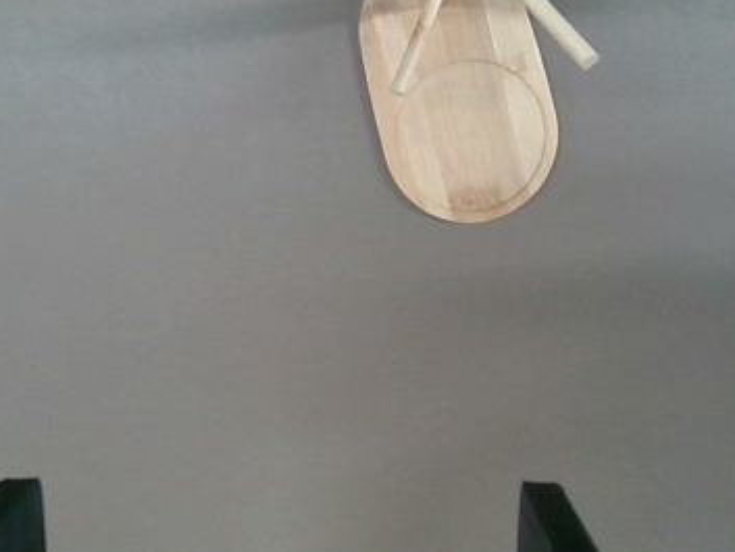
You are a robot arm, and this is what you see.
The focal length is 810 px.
what is distance of the surface at (467,5) to the camera
(Unit: inches) Answer in JSON.
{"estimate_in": 24.1}
Find the depth of the surface at (290,40). (Unit: inches) Answer in JSON.
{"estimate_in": 24.7}
From where this photo was taken, how far away is the surface at (713,96) in inches? Answer in JSON.
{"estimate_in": 25.3}
